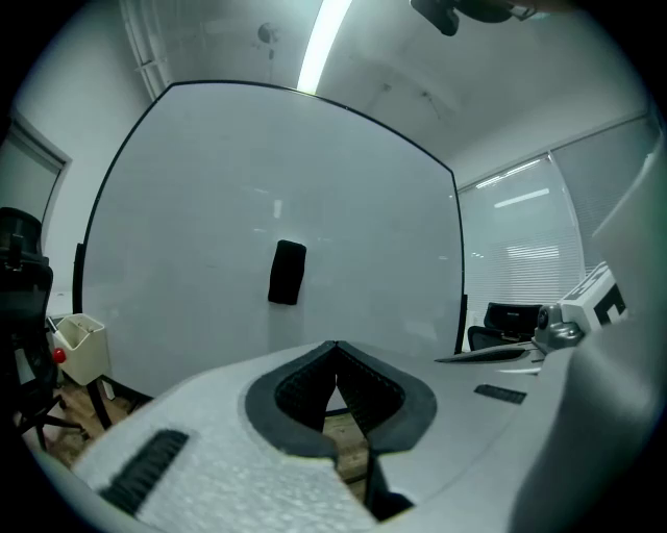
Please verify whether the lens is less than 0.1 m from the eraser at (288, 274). No.
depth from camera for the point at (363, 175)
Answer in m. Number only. 0.374
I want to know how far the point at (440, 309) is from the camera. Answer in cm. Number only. 44.9
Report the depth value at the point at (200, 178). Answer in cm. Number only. 23.5
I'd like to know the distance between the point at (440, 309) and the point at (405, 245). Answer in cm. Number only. 25.5
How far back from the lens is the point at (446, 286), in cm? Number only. 47.0
